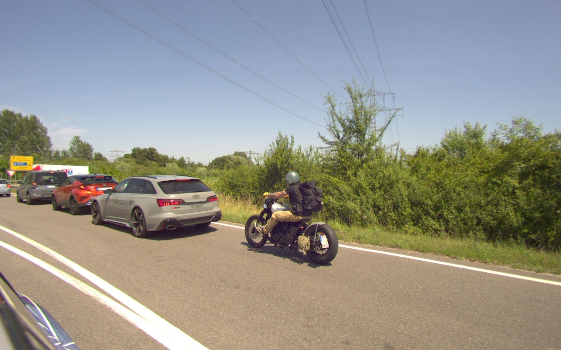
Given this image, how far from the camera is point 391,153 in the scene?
984 cm

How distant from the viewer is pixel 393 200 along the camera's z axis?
316 inches

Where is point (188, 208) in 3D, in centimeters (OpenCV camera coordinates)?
(-204, 78, 682)

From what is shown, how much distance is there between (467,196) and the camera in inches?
276

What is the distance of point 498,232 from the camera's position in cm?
641

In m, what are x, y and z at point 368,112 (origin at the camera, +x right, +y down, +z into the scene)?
(3.03, -1.95, 9.53)

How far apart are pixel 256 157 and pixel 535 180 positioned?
53.5 feet

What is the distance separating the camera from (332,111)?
35.0 ft

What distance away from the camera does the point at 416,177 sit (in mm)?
8220

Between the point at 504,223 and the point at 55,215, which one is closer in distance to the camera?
the point at 504,223

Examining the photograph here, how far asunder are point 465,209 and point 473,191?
58 centimetres

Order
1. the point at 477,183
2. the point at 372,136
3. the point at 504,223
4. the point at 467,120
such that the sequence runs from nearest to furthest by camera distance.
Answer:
1. the point at 504,223
2. the point at 477,183
3. the point at 372,136
4. the point at 467,120

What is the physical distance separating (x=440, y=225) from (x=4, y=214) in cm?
1587

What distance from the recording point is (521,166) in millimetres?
6783

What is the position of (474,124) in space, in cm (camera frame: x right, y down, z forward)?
(826, -200, 1212)

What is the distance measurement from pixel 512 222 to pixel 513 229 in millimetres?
150

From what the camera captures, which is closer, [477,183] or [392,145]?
[477,183]

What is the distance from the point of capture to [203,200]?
705 cm

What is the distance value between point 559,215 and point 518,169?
1.38 metres

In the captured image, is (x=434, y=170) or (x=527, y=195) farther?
(x=434, y=170)

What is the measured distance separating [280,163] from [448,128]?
9596 millimetres

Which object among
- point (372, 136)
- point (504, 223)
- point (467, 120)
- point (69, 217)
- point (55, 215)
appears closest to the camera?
point (504, 223)

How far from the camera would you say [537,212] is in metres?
6.01
